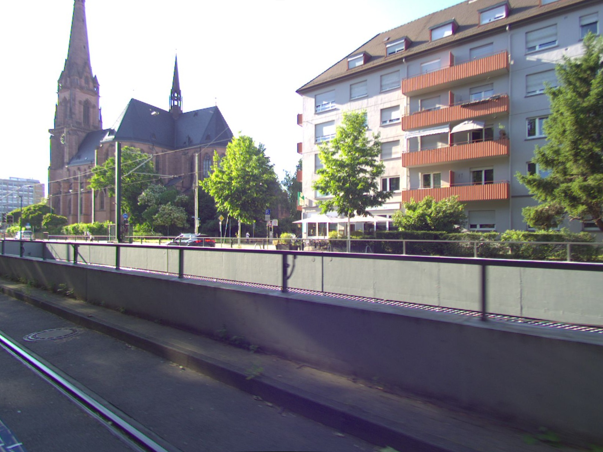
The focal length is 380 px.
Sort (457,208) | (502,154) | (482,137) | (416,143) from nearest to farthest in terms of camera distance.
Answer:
(457,208), (502,154), (416,143), (482,137)

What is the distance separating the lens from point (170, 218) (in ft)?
193

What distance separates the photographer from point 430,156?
94.6 feet

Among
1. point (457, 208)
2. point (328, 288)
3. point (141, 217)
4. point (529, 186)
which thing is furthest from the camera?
point (141, 217)

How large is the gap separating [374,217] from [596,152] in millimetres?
13314

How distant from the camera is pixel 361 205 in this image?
24.5 m

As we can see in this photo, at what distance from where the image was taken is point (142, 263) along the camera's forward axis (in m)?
21.1

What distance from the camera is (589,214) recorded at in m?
24.0

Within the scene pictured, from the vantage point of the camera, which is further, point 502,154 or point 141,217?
point 141,217

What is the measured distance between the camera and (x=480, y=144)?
26.7 m

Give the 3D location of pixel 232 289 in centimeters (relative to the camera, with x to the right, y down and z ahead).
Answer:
(-301, 268, 1614)

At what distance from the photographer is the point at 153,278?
20290 mm

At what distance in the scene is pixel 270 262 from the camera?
14.8m

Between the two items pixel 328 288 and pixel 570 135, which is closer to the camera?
pixel 328 288

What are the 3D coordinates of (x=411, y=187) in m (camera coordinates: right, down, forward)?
(8.84, -2.99, 30.84)

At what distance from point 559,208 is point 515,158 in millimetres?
5102

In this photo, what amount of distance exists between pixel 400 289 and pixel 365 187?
1113 cm

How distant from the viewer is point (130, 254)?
21909 mm

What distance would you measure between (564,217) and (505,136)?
680 centimetres

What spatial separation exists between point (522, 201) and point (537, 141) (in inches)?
155

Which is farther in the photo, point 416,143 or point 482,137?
point 482,137

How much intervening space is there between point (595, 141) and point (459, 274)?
1406cm

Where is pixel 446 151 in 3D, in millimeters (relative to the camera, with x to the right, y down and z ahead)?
(10617, -5297, 28120)
